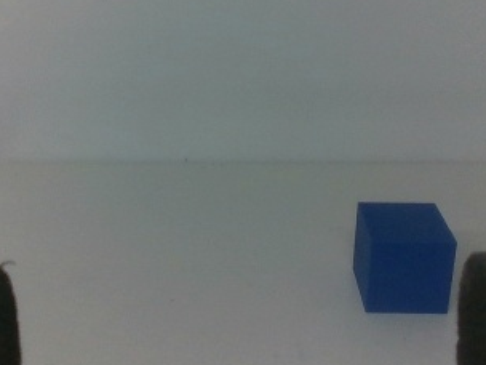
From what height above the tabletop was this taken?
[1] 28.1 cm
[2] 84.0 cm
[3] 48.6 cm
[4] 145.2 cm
1
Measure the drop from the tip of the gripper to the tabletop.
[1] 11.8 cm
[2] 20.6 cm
2
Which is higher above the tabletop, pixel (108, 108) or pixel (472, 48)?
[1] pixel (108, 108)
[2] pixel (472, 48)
2
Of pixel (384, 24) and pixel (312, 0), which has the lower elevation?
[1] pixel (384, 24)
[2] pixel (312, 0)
1
